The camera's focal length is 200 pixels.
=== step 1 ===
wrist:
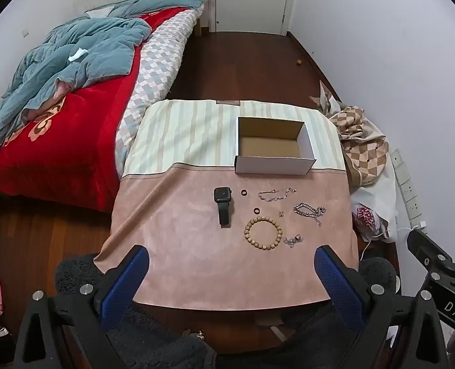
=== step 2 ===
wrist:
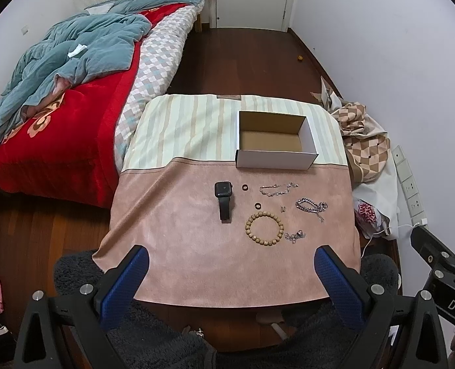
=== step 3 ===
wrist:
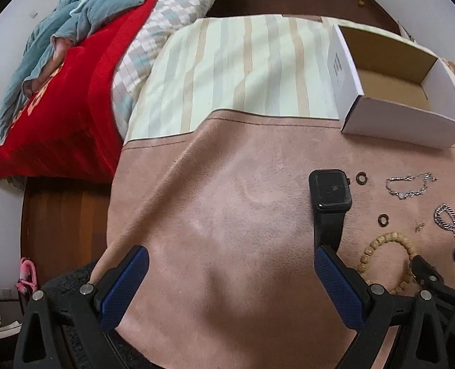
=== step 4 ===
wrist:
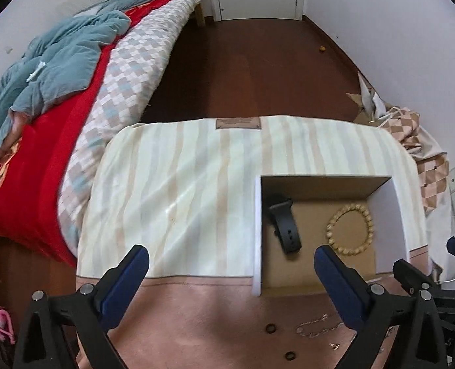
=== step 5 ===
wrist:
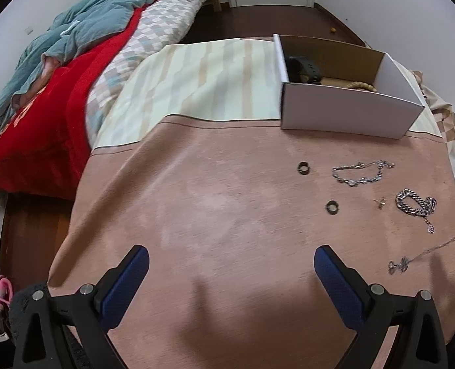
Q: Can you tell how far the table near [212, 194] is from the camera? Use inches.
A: 8.1in
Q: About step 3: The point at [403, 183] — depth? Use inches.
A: 6.4in
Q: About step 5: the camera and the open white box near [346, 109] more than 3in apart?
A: yes
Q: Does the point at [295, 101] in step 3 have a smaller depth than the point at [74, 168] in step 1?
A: yes
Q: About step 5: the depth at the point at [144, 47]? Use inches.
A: 15.0in
